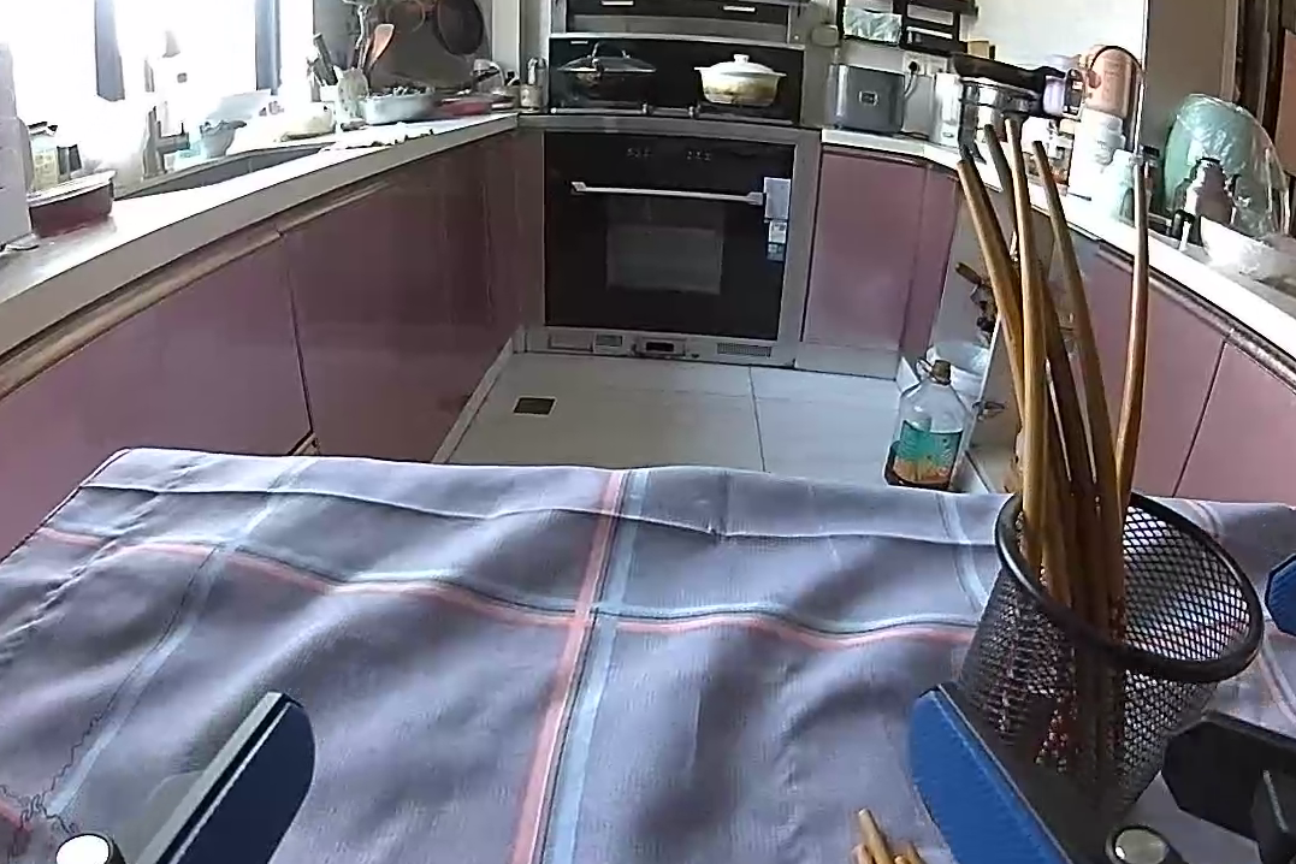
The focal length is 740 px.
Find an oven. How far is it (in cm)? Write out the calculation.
Position in the image: (674, 225)
Edge pixels: (545, 229), (811, 246)
Apparent size = √((811 - 545)² + (246 - 229)²) = 267 px
Physical size ≈ 82.3 cm
Depth = focal length × physical size / apparent size = 740 × 82.3 / 267 = 228.1 cm
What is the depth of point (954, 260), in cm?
184.6
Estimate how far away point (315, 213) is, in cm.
97.6
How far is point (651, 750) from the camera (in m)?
0.234
